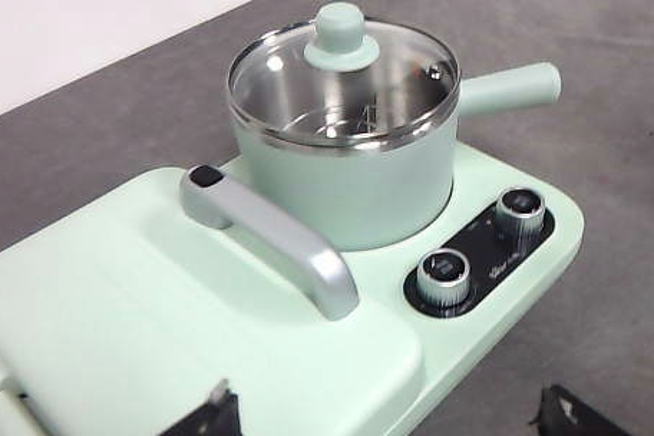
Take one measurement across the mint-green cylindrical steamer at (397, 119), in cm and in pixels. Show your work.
Real size ≈ 15.6 cm
Edges: (303, 23), (451, 174)
Size in the image = √((451 - 303)² + (174 - 23)²) = 211 px
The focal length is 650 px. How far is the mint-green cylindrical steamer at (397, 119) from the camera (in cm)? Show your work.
Depth = focal length × real size / size in the image = 650 × 15.6 / 211 = 48.1 cm
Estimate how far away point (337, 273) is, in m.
0.347
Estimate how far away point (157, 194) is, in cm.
44.9
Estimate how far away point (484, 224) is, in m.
0.456
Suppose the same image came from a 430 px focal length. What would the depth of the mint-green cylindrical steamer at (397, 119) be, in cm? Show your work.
Depth = focal length × real size / size in the image = 430 × 15.6 / 211 = 31.8 cm
